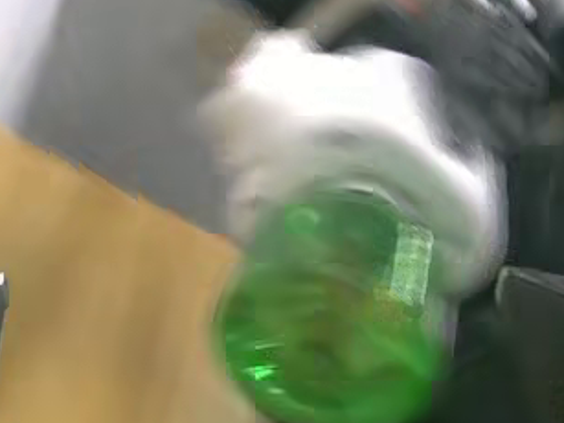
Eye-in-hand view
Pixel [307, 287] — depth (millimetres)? The camera is 139 millimetres from pixel [307, 287].
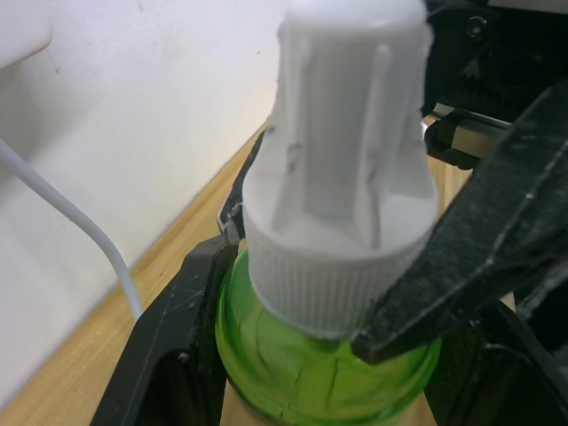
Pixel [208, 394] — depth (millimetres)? The camera is 62 millimetres from pixel [208, 394].
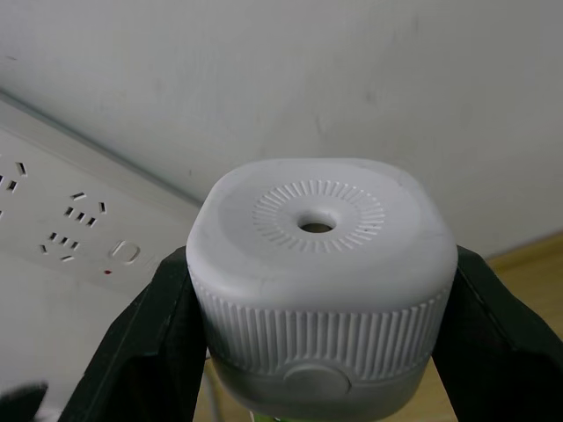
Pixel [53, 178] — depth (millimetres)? The camera is 206 millimetres from pixel [53, 178].
